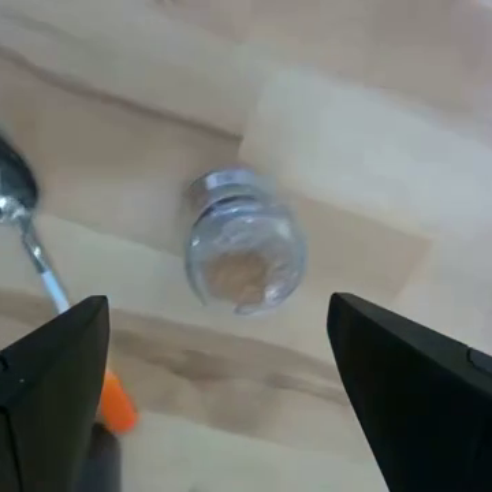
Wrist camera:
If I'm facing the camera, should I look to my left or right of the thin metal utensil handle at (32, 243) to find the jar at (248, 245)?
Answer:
left
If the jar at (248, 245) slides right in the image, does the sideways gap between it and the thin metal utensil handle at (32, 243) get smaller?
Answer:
no
